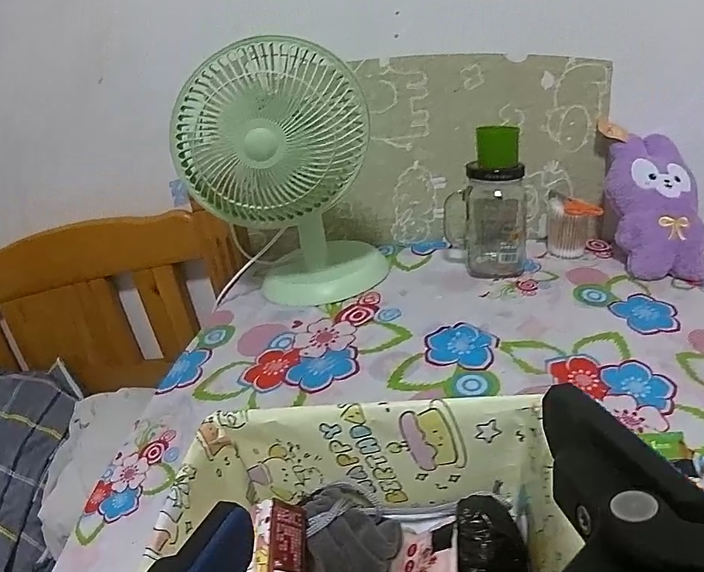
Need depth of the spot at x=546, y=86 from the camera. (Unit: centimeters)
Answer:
59.4
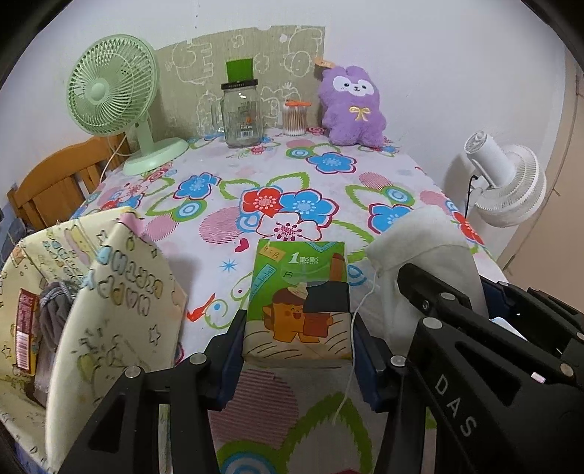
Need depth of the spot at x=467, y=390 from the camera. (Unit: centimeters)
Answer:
3.1
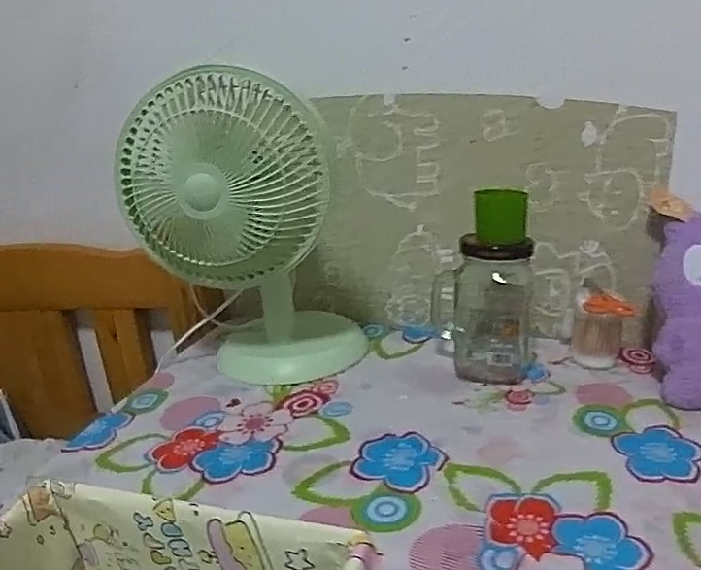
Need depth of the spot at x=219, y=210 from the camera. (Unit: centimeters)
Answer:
52.1
